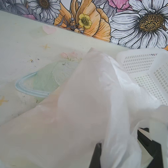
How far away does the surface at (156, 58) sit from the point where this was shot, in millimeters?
422 millimeters
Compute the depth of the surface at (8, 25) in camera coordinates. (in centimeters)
46.5 centimeters
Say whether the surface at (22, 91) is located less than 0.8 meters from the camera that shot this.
yep
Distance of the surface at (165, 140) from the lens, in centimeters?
9.3 centimeters
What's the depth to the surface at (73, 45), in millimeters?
478 millimeters
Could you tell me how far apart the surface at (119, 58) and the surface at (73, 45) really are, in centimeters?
21.7 centimeters
